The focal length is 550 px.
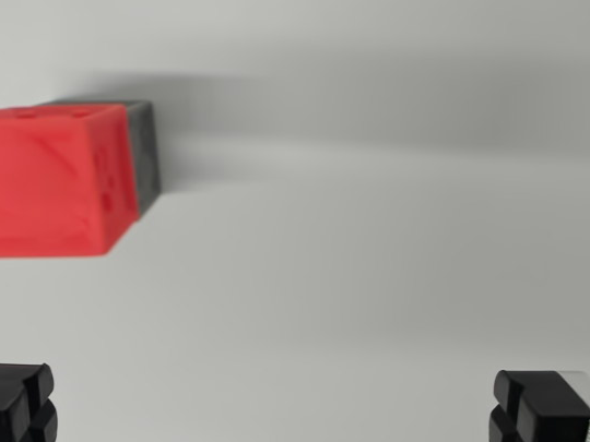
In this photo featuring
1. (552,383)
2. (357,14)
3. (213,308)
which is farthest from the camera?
(213,308)

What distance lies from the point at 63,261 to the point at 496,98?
0.867 ft

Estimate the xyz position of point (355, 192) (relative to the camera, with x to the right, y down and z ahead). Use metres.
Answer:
(0.035, -0.016, 0.319)

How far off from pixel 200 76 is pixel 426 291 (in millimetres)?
182

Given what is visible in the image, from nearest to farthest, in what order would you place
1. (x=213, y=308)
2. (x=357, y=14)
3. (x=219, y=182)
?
(x=357, y=14), (x=219, y=182), (x=213, y=308)

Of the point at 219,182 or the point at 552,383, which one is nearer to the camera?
the point at 552,383

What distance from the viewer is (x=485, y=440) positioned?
1.207ft

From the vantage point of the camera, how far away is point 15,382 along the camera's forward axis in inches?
3.99

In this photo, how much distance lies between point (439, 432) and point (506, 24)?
253 millimetres

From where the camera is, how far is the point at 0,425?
0.303 ft

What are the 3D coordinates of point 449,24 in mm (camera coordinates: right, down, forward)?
(80, -102, 294)

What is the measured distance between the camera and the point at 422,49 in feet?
0.977

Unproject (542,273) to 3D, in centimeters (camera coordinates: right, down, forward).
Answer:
(14.8, 3.1, 33.5)

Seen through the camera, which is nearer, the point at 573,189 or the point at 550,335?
the point at 573,189

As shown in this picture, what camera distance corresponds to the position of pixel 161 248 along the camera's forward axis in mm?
328

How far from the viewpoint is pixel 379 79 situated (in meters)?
0.302

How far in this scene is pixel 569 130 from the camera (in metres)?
0.310

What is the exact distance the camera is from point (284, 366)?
0.351 meters

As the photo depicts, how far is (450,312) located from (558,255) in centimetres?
7.1

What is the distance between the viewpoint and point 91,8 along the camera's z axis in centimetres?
29.1

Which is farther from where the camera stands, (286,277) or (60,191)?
(286,277)

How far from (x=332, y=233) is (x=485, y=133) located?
101 mm

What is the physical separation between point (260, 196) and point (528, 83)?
15.8 cm
